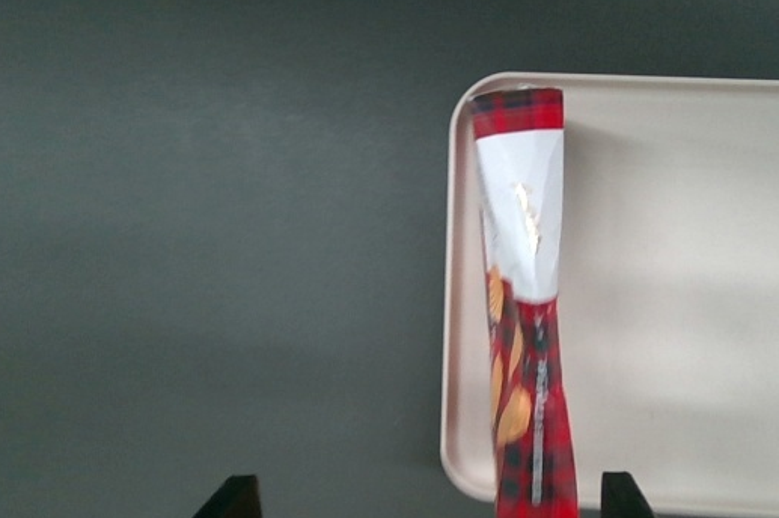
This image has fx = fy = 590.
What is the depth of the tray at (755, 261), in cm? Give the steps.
Real size ≈ 27.1 cm
Edges: (692, 514), (706, 80)
Size in the image = √((706 − 692)² + (514 − 80)²) = 434 px
Depth = focal length × real size ÷ size in the image = 590 × 27.1 ÷ 434 = 36.8 cm
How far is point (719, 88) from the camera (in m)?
0.334
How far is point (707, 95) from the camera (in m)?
0.337
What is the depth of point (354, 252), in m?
0.369
